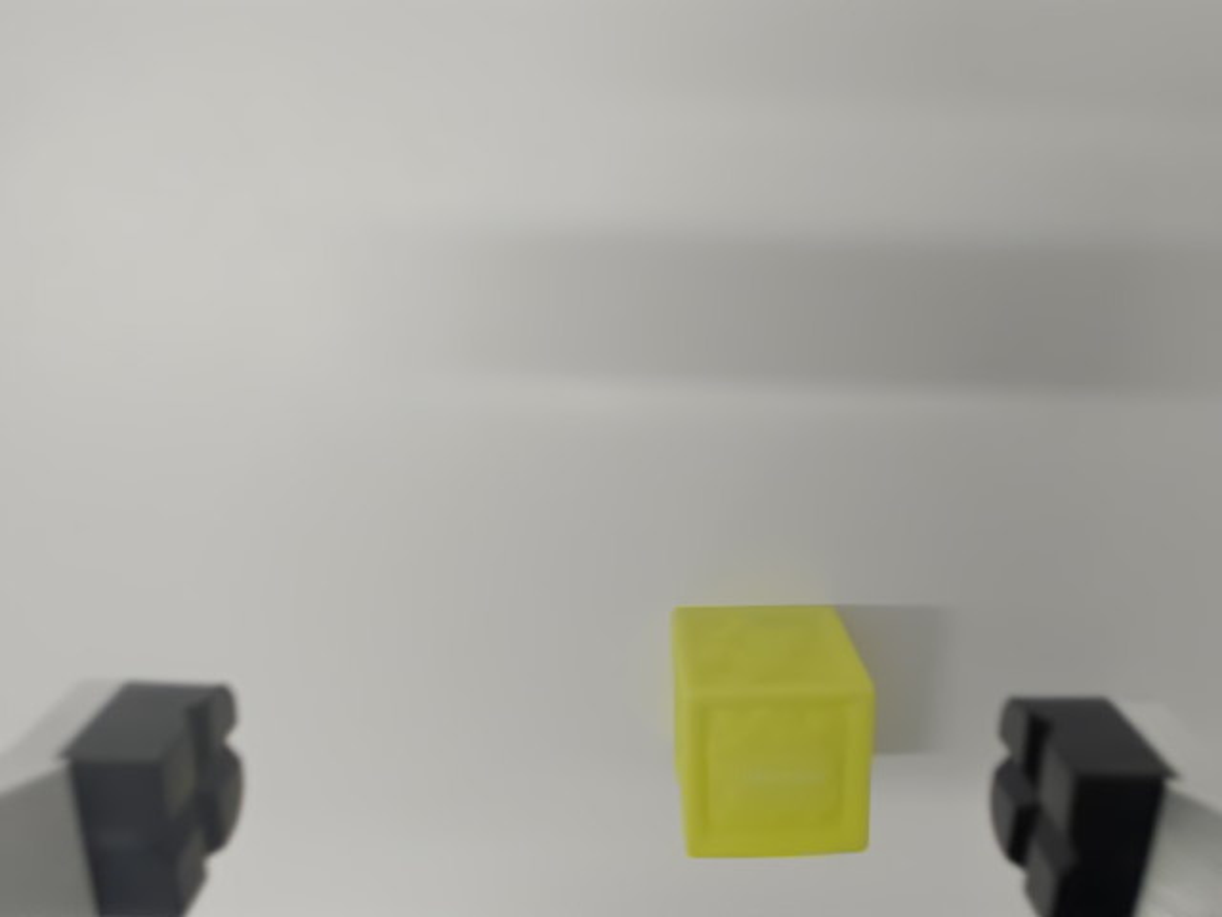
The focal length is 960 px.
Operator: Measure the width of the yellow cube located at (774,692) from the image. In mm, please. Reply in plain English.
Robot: A grasp on the yellow cube located at (774,692) requires a jaw opening of about 56 mm.
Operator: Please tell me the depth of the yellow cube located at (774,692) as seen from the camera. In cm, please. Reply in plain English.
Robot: The yellow cube located at (774,692) appears at a camera distance of 27.4 cm.
